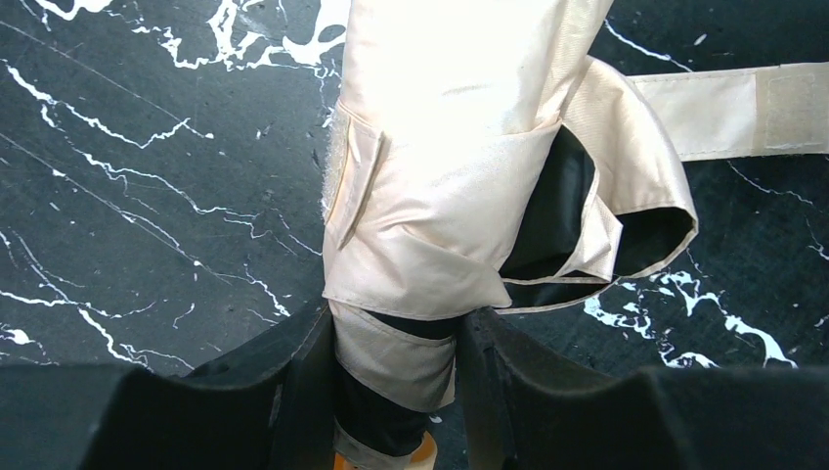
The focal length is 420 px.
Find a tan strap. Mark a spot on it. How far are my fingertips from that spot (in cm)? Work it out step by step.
Where the fingertips would meet: pixel (400, 289), depth ≈ 14.9 cm
Tan strap: pixel (747, 112), depth ≈ 14.5 cm
Ahead = object depth - fingertip depth = 14.5 - 14.9 = -0.4 cm
Right of the fingertips ≈ 12.1 cm
Down from the fingertips ≈ -6.2 cm
Distance = sqrt(ahead^2 + right^2 + down^2) = sqrt((-0.4)^2 + 12.1^2 + (-6.2)^2) = 13.6 cm
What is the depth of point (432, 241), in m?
0.102
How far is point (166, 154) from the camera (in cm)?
15.1
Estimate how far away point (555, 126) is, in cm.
10.7
